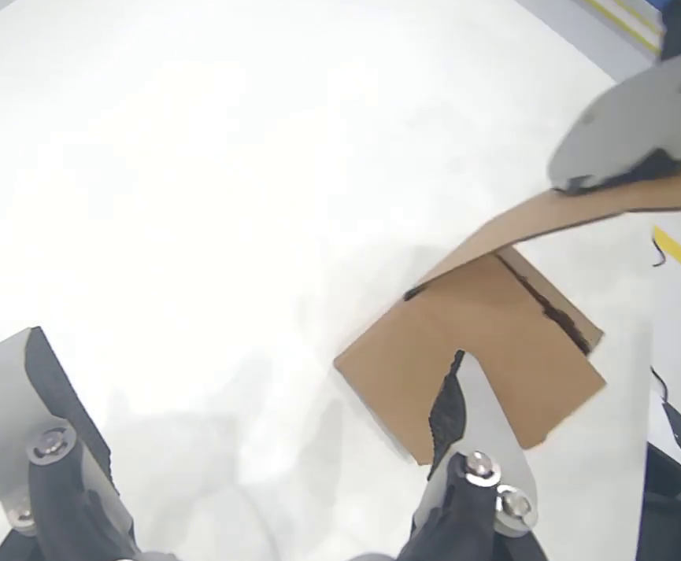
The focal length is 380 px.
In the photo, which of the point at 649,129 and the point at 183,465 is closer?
the point at 649,129

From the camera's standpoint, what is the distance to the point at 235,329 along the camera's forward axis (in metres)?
0.21

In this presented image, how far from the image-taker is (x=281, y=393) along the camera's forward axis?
0.677 feet

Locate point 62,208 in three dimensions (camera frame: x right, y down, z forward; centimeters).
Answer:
(-15.5, -4.3, 19.5)

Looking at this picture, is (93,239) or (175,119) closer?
(93,239)

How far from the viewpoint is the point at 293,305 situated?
9.20 inches

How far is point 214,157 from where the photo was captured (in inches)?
10.06

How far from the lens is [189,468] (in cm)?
16.8

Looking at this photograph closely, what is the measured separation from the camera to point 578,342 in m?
0.16

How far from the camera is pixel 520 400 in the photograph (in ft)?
0.53

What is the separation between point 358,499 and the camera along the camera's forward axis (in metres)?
0.20

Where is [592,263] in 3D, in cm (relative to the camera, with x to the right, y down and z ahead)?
(22.9, -1.4, 39.0)

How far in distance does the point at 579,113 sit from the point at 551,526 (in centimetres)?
45.6

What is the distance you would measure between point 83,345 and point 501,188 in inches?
14.11

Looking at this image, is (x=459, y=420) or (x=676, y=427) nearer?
(x=459, y=420)

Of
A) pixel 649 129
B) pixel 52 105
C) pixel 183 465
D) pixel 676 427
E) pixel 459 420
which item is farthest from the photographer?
pixel 676 427

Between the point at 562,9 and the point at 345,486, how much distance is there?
9.451 ft

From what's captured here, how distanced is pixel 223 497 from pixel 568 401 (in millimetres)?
158

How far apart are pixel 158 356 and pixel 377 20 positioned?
1.286 feet

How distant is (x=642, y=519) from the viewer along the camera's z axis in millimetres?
604

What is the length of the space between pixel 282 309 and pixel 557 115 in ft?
1.37

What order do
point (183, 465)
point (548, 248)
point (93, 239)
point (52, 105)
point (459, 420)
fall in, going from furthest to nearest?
point (548, 248), point (52, 105), point (93, 239), point (183, 465), point (459, 420)

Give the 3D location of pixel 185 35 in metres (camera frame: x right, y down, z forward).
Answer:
(-0.117, -0.187, 0.293)
